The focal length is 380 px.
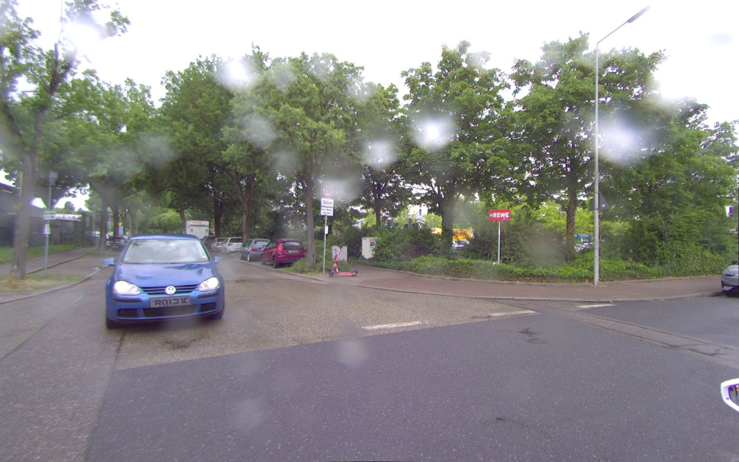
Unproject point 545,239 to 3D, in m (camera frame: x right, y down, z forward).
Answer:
(7.17, 0.21, 15.71)

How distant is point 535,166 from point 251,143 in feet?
47.5

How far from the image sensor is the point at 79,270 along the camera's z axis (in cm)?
1347

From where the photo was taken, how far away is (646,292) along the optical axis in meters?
11.5

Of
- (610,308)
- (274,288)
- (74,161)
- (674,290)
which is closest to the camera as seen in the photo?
(610,308)

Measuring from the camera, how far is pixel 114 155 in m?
24.7

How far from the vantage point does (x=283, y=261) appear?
20.2 metres

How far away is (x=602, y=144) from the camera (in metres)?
14.3

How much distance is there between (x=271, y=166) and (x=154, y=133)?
554 inches

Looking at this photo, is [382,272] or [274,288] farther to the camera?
[382,272]

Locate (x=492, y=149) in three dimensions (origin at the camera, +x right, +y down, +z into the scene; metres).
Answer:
(4.65, -3.15, 14.71)

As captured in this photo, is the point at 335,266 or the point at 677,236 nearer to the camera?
the point at 335,266

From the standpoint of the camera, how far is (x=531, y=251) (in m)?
14.3

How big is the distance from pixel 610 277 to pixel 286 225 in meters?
31.4

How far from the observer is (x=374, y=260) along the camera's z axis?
18118 millimetres

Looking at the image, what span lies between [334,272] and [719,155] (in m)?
23.0

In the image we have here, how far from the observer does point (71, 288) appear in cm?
961

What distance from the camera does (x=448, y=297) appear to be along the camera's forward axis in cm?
944

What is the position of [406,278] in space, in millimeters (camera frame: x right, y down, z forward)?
(1178, 1493, 13231)

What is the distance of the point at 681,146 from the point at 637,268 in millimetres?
7915

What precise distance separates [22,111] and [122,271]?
8271 mm

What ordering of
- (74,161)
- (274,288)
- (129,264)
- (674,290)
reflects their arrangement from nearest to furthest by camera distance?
(129,264)
(274,288)
(674,290)
(74,161)
